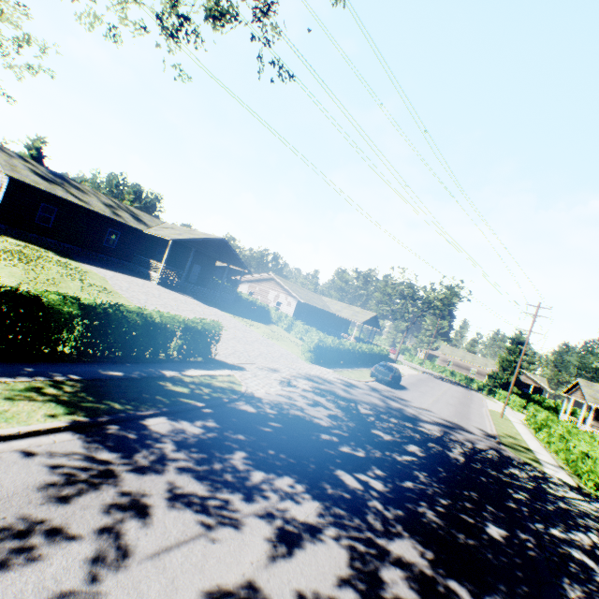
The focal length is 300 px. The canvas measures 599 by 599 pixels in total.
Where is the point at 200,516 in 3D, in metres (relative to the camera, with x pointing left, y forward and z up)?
(1.67, 5.07, -3.67)

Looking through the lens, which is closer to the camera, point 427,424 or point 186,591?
point 186,591

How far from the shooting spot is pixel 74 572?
3.60 meters

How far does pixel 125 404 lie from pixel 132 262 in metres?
26.0

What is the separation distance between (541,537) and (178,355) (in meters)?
13.1

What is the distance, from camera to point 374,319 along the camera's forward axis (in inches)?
1975

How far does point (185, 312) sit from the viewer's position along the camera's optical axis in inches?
852

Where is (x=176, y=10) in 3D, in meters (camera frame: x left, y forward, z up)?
(4.63, 11.27, 10.86)

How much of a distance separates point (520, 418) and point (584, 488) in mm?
23890

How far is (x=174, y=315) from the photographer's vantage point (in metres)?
11.8

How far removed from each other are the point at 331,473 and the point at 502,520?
5.30 m

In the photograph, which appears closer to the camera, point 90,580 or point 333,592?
point 90,580

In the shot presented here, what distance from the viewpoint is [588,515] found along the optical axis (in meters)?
11.5

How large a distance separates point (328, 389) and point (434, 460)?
6.34 m

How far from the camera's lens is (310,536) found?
18.0 feet

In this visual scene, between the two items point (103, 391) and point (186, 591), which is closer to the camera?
point (186, 591)

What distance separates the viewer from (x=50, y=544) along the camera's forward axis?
3812 mm

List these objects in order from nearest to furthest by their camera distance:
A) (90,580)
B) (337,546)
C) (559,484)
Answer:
1. (90,580)
2. (337,546)
3. (559,484)

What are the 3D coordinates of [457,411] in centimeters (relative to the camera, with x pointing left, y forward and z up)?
(-1302, 2472, -923)

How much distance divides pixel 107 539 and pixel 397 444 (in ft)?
34.3

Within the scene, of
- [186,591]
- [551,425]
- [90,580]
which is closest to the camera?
[90,580]

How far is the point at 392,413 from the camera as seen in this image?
1653 cm

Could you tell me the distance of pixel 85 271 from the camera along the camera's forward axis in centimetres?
1967
